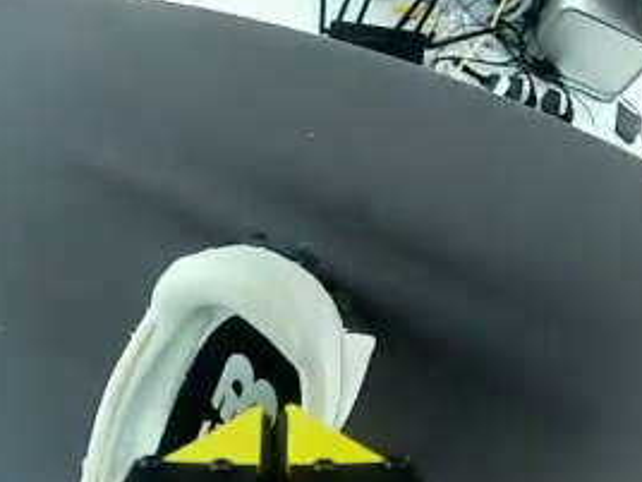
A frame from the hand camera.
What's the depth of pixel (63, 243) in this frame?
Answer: About 10.0 inches.
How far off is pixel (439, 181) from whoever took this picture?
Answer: About 10.0 inches.
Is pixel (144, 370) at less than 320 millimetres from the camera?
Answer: Yes.
